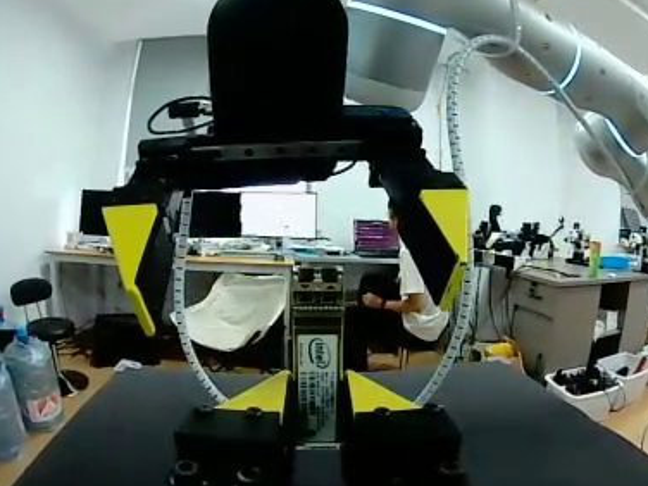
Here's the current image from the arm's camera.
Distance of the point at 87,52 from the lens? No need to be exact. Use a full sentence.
The distance between the lens and the point at 87,52 is 2.23 metres.

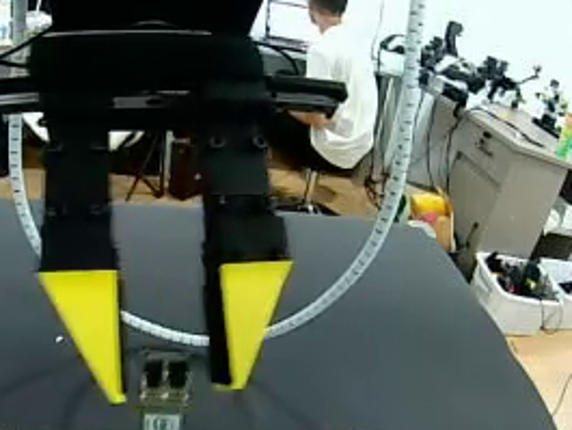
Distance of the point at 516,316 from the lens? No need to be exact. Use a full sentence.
The distance between the lens and the point at 516,316 is 1.73 metres.

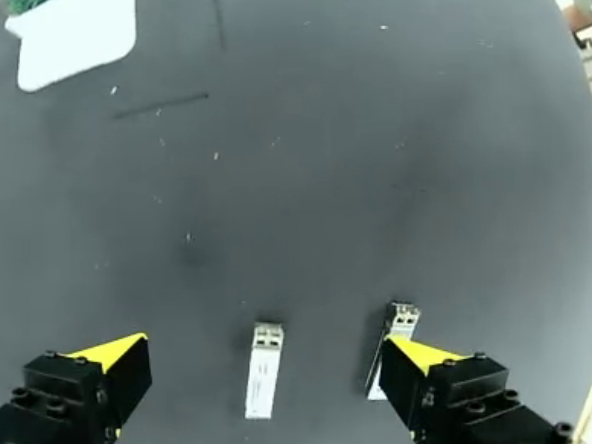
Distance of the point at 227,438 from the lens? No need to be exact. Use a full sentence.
The distance between the lens and the point at 227,438 is 0.15 metres.

